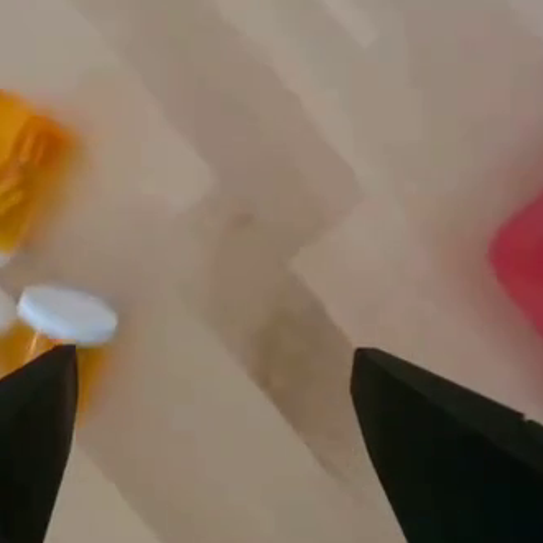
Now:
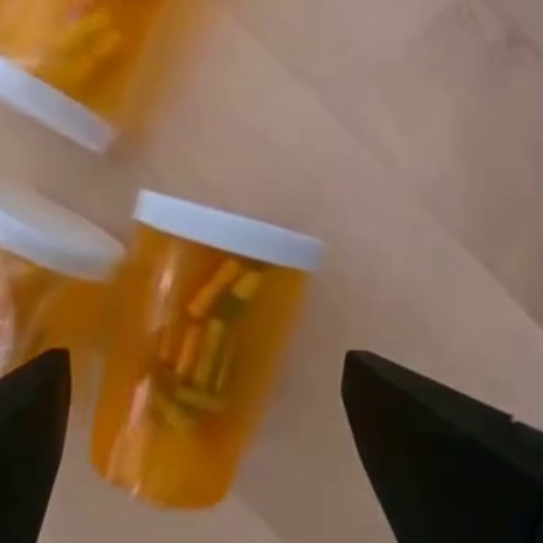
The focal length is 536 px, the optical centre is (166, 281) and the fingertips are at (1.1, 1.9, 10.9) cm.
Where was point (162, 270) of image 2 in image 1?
[31, 338]
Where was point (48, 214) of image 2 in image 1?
out of view
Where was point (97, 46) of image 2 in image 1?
[9, 201]
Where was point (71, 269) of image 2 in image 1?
out of view
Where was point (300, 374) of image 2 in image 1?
[116, 393]
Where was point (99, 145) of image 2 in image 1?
[1, 263]
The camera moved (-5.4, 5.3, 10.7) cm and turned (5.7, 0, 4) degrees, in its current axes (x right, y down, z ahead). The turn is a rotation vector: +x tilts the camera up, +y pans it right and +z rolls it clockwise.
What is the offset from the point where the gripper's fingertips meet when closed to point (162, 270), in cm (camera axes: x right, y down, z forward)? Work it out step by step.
Match in image 1: (31, 338)
Lens distortion: small
Without the rotation = (31, 338) rotated by (-5.7, 0, -4) degrees = (35, 402)
Disparity in y = 402 - 270 = 132 px
Pixels from centre = 402 - 281 = 121 px
Depth = (focal length * move down - pixels from centre * move ahead) / disparity = (536 * 5.3 - 121 * 10.7) / 132 = (2840.8 - 1294.7) / 132 = 1546.1 / 132 = 11.7 cm
Right of the camera = (x - centre x) * depth / focal length = (162 - 166) * 11.7 / 536 = -0.1 cm
Down from the camera = (y - centre y) * depth / focal length = (270 - 281) * 11.7 / 536 = -0.2 cm
Offset = (right, down, depth) - fingertips = (-0.1, -0.2, 11.7) - (1.1, 1.9, 10.9) = (-1.2, -2.1, 0.8) cm
Would the fingertips close on that exact spot? maybe
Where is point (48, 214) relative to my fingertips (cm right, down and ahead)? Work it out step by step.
Match in image 1: out of view, so can't triangulate
Depth ≈ 13.2 cm
Right of the camera = (x - centre x) * depth / focal length = (48 - 166) * 13.2 / 536 = -2.9 cm
Down from the camera = (y - centre y) * depth / focal length = (214 - 281) * 13.2 / 536 = -1.6 cm
Offset = (right, down, depth) - fingertips = (-2.9, -1.6, 13.2) - (1.1, 1.9, 10.9) = (-4.0, -3.5, 2.3) cm
Would the fingertips close on that exact spot? no
